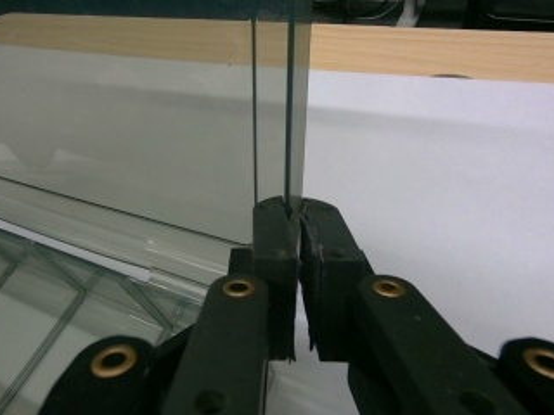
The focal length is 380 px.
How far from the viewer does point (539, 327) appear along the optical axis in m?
0.13

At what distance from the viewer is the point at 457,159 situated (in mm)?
183

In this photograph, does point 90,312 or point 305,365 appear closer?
point 305,365

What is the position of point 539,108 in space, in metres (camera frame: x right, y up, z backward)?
(0.132, 0.050, -0.194)

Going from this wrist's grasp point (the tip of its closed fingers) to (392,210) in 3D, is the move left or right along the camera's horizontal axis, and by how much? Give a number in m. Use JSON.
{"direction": "right", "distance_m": 0.048}

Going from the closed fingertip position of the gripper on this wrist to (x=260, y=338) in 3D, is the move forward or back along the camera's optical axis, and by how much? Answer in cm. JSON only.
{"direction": "back", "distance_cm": 5.5}

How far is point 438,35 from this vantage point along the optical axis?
0.953ft

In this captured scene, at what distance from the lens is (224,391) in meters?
0.05

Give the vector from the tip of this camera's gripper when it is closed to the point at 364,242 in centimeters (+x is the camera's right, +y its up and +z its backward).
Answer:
(3.4, -0.9, -5.2)

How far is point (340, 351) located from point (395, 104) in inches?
6.67

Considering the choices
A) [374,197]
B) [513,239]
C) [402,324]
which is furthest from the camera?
[374,197]

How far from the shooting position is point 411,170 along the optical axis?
18.4cm

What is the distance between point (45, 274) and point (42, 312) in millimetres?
17

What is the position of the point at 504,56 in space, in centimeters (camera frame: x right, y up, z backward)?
(15.6, 10.4, -26.4)

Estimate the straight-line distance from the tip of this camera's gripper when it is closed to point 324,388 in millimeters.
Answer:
61

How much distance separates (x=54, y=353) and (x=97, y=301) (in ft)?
0.09

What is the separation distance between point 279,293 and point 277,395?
0.07 meters

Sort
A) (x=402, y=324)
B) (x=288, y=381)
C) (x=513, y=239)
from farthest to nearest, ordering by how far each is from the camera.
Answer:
(x=513, y=239), (x=288, y=381), (x=402, y=324)

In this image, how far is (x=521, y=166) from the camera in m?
0.17

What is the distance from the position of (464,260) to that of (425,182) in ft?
0.14

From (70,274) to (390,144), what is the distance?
16.3cm

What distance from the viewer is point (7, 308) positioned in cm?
17.0

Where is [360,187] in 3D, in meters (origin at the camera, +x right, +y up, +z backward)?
(0.040, 0.010, -0.183)

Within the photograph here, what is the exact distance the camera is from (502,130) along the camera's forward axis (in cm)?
19.0

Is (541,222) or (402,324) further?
(541,222)

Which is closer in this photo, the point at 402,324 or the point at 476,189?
the point at 402,324

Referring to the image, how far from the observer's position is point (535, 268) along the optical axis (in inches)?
5.77
